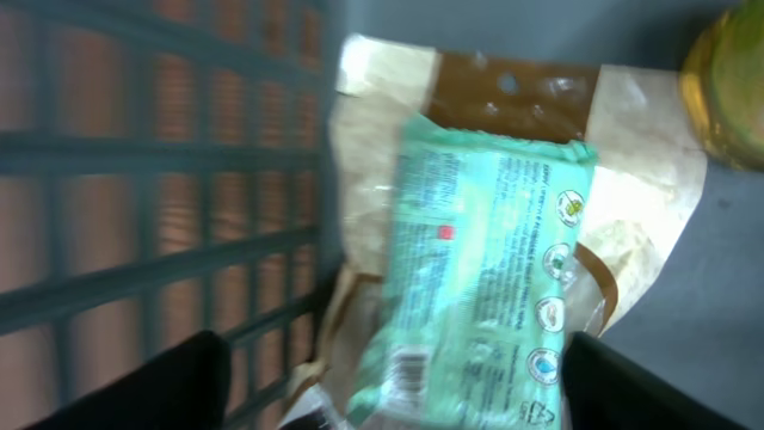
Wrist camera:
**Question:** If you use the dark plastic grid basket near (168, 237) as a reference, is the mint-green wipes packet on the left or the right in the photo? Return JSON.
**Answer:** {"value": "right"}

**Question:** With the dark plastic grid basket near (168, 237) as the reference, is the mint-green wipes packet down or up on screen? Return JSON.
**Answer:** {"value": "down"}

